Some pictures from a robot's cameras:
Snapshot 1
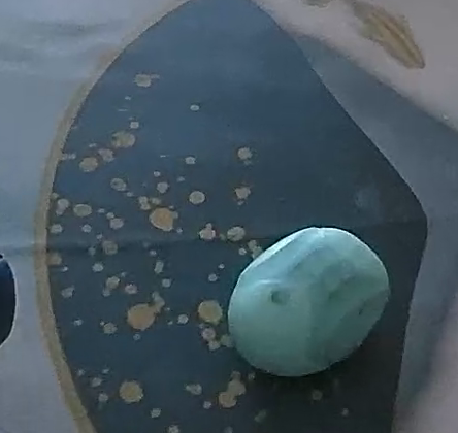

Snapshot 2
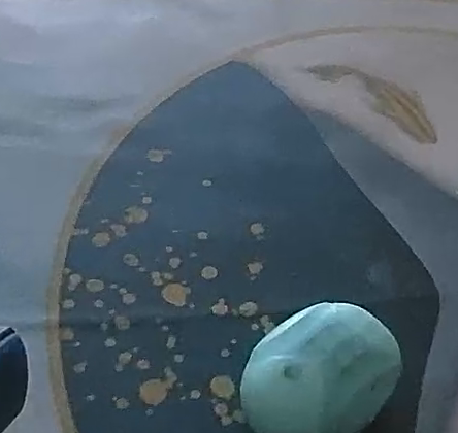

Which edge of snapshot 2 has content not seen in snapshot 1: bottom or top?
top
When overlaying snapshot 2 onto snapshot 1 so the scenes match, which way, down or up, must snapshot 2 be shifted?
up
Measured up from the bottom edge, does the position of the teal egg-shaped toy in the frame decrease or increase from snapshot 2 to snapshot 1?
increase
